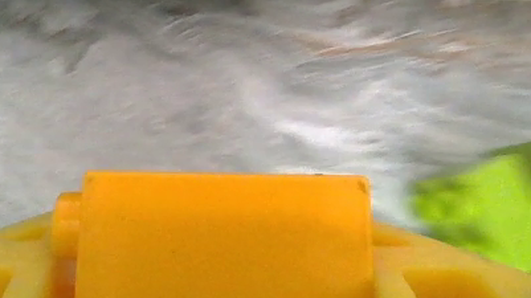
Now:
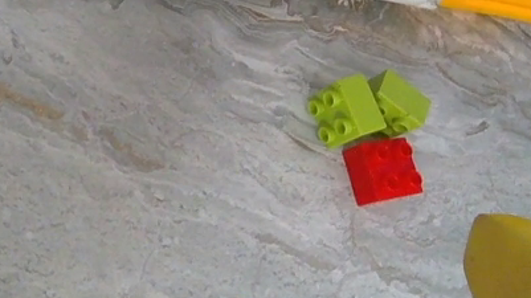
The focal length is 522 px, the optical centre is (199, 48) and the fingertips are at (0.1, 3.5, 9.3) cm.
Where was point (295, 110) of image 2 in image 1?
[391, 209]
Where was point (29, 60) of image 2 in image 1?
out of view
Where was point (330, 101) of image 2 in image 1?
[453, 208]
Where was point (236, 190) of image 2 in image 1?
out of view
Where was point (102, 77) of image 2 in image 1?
[50, 198]
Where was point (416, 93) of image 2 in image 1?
out of view
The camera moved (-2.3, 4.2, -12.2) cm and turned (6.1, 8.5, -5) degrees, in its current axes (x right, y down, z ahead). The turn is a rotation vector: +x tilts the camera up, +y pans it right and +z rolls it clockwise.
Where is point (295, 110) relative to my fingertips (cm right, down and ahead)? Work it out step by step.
Same point in image 1: (391, 209)
Lens distortion: small
With the camera's turn undone = (391, 209) rotated by (-6.1, -8.5, 5) degrees = (296, 277)
Parallax in y = 277 - 110 = 167 px
Pixels from centre = 277 - 48 = 229 px
Depth = (focal length * move down - pixels from centre * move ahead) / parallax = (522 * 4.2 - 229 * (-12.2)) / 167 = (2192.4 - (-2793.8)) / 167 = 4986.2 / 167 = 29.9 cm
Right of the camera = (x - centre x) * depth / focal length = (295 - 199) * 29.9 / 522 = 5.5 cm
Down from the camera = (y - centre y) * depth / focal length = (110 - 48) * 29.9 / 522 = 3.6 cm
Offset = (right, down, depth) - fingertips = (5.5, 3.6, 29.9) - (0.1, 3.5, 9.3) = (5.4, 0.1, 20.6) cm
Between the fingers? no
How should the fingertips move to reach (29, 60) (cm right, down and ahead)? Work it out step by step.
Same point in image 1: out of view, so can't triangulate
Estimated depth ≈ 25.5 cm
Right of the camera = (x - centre x) * depth / focal length = (29 - 199) * 25.5 / 522 = -8.3 cm
Down from the camera = (y - centre y) * depth / focal length = (60 - 48) * 25.5 / 522 = 0.6 cm
Offset = (right, down, depth) - fingertips = (-8.3, 0.6, 25.5) - (0.1, 3.5, 9.3) = (-8.4, -2.9, 16.2) cm
Between the fingers? no
